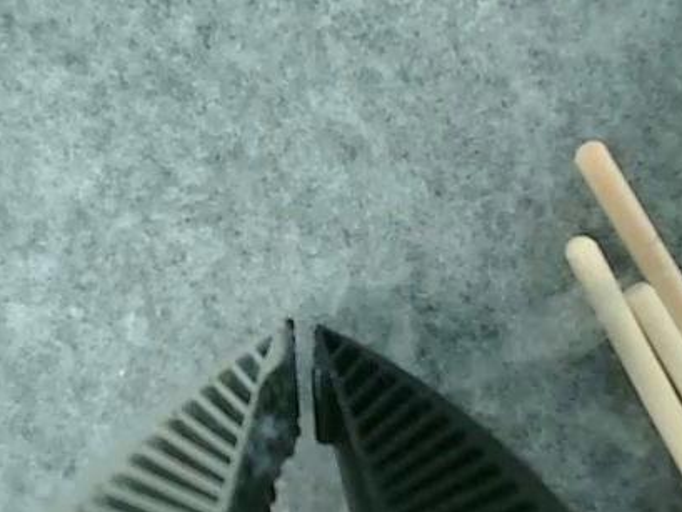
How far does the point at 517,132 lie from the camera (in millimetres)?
134

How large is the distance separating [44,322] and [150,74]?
4.7cm

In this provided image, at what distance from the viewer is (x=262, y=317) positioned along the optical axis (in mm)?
136

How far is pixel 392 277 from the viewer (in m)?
0.14

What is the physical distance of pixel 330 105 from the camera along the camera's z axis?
13.3cm

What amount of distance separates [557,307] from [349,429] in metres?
0.06

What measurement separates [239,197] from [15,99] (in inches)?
1.60

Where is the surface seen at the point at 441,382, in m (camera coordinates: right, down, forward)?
(0.018, 0.023, 0.138)

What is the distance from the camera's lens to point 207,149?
13.3 cm

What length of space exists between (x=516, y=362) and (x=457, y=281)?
0.062ft

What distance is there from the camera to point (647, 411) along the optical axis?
0.458ft

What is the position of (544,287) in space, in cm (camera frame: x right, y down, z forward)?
(3.7, 0.6, 13.7)

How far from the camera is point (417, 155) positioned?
0.13 meters

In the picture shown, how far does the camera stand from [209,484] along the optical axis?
0.09 meters

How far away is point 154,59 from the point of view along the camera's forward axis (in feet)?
0.43

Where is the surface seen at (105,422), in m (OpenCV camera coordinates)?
(-0.041, 0.029, 0.136)

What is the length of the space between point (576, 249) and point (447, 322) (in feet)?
0.09
